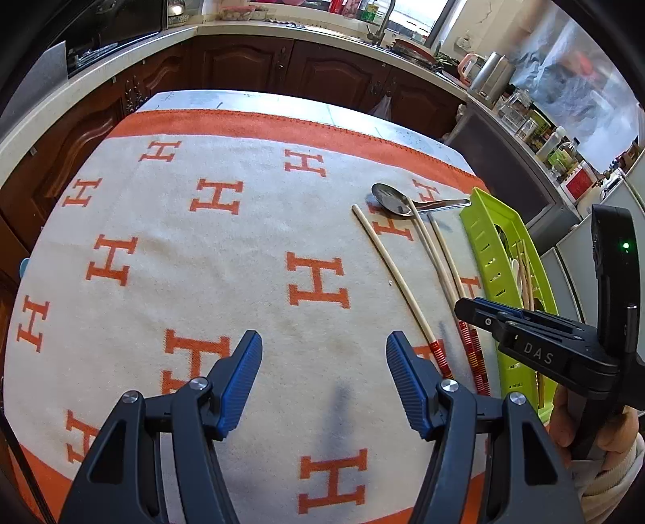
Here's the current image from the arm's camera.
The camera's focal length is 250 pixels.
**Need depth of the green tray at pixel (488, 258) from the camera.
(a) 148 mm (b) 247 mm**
b

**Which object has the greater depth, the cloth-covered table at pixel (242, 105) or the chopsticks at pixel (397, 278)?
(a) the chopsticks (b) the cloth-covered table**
b

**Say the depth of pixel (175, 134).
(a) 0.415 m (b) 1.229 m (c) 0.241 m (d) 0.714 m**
c

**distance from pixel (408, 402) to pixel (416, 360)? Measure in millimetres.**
18 mm.

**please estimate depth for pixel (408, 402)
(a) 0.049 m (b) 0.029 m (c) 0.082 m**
c

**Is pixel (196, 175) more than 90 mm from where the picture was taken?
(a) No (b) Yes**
b

